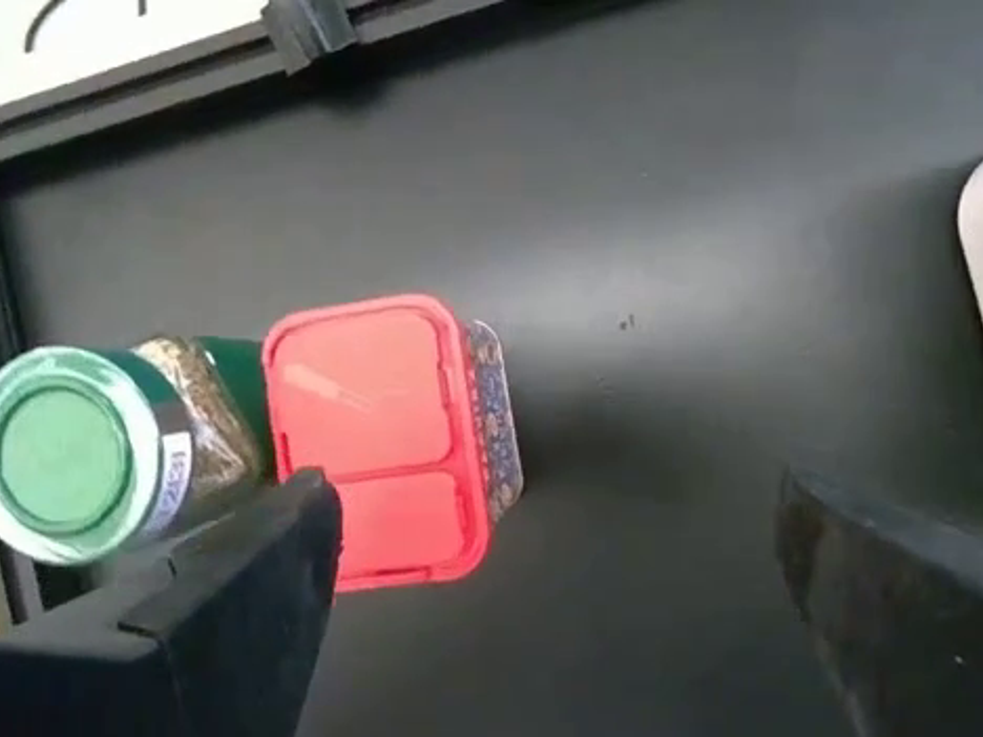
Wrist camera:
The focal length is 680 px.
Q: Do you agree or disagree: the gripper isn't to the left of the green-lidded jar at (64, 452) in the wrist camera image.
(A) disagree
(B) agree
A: B
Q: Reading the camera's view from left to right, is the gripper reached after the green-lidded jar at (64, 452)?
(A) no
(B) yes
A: B
